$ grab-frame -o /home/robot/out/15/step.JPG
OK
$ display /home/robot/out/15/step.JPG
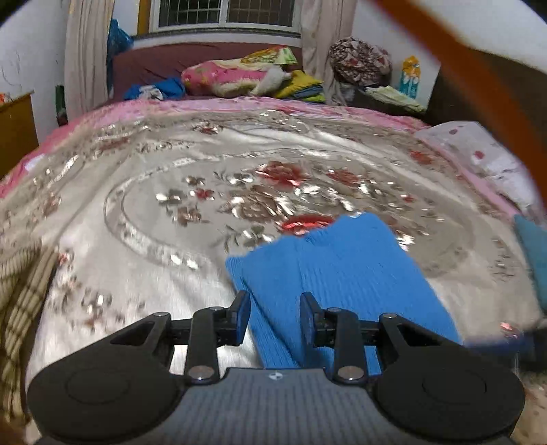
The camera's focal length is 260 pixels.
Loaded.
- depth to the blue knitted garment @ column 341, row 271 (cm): 23
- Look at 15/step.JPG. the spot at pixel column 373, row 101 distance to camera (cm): 145
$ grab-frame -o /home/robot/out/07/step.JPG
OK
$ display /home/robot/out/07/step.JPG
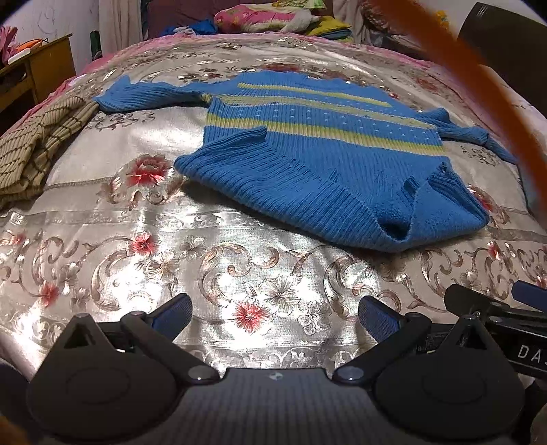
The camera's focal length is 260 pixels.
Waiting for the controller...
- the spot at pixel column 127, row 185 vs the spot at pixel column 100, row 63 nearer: spot at pixel column 127, row 185
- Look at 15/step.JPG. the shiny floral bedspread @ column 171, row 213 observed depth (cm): 34
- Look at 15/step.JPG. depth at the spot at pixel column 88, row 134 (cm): 64
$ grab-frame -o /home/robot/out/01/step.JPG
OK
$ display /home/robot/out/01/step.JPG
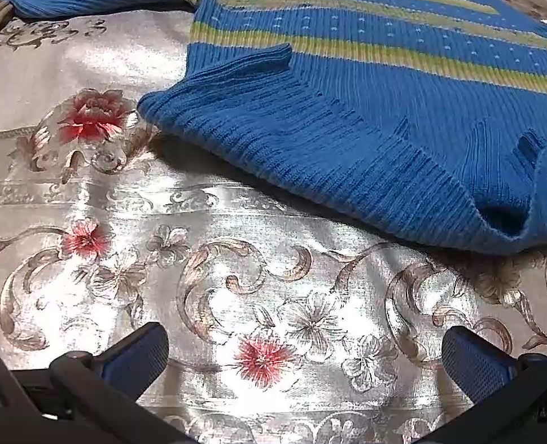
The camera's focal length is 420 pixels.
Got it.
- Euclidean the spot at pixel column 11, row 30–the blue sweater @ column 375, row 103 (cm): 36
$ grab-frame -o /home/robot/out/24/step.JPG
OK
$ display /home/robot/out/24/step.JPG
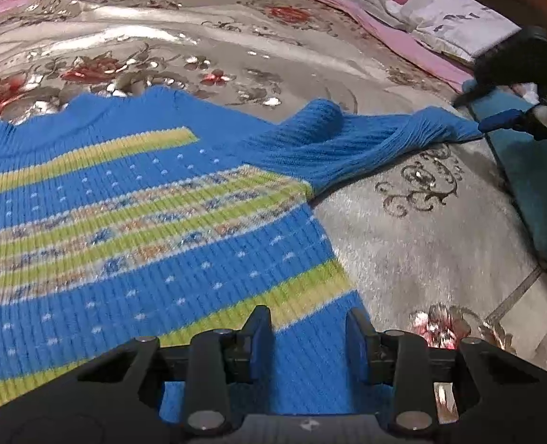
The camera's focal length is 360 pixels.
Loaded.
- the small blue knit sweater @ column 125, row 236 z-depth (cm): 19
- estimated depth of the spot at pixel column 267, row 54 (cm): 46
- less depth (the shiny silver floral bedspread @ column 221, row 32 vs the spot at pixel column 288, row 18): shiny silver floral bedspread @ column 221, row 32
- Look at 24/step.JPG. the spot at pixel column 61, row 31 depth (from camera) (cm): 41
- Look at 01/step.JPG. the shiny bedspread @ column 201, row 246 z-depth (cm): 20
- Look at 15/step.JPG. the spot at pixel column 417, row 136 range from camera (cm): 89
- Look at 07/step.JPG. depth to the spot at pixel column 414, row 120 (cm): 34
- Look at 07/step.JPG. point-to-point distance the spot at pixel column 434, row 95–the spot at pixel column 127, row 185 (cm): 86
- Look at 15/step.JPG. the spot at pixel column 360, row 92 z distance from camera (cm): 157
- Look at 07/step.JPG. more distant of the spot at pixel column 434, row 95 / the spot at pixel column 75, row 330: spot at pixel column 434, row 95
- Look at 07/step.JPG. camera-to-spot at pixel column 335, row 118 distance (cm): 30
